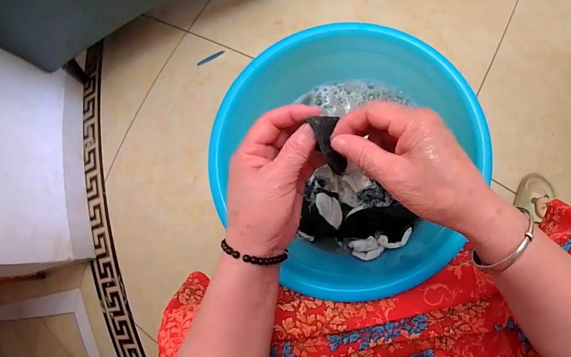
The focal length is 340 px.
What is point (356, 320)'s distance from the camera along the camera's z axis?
0.37 metres

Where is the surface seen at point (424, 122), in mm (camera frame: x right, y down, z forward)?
(91, -38, 207)

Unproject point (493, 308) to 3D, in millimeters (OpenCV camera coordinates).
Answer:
(224, 146, 298)

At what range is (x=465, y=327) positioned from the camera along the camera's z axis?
325 millimetres

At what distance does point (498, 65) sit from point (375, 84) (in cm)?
42.8

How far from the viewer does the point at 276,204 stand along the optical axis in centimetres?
24.6

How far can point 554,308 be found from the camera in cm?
17.2

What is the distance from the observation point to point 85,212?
0.90m

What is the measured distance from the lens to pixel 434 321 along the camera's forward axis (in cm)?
36.0

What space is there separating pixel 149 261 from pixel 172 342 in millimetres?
603

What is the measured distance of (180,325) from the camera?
33.0 cm

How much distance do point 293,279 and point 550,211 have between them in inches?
14.39

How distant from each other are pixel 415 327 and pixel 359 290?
9.3 cm

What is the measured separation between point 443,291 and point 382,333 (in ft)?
0.34

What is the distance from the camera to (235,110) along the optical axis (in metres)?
0.47

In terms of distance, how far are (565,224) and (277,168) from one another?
36.8 centimetres

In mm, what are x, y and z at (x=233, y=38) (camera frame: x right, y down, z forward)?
(-155, -382, 866)

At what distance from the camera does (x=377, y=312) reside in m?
0.38
